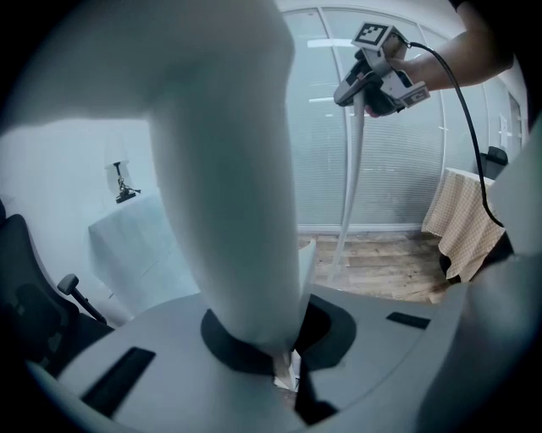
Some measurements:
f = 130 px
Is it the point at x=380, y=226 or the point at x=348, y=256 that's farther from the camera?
the point at x=380, y=226
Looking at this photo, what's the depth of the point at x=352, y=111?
roughly 76 centimetres
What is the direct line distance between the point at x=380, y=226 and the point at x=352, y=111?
roughly 114 centimetres
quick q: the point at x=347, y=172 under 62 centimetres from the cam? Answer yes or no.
no
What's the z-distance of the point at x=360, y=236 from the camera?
roughly 112 centimetres
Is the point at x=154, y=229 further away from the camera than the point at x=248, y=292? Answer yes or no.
yes
